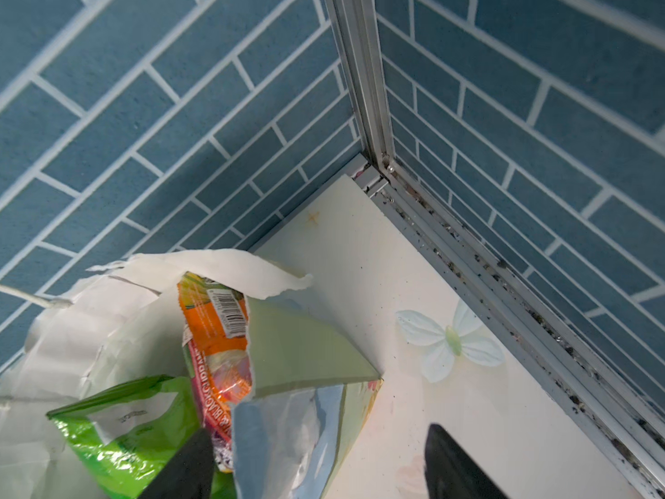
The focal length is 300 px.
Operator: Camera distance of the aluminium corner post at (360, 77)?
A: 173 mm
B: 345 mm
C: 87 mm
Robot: B
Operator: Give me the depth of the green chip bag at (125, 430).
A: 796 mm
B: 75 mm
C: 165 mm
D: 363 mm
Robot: C
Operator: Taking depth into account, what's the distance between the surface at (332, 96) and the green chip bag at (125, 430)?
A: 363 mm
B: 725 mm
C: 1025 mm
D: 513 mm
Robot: A
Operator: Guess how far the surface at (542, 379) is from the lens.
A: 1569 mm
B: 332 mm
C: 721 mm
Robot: B
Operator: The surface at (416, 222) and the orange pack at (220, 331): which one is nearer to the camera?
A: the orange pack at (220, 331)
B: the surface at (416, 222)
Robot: A
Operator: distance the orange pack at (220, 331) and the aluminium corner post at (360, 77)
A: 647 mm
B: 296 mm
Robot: B
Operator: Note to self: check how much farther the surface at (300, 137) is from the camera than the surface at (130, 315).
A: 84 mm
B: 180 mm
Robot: B
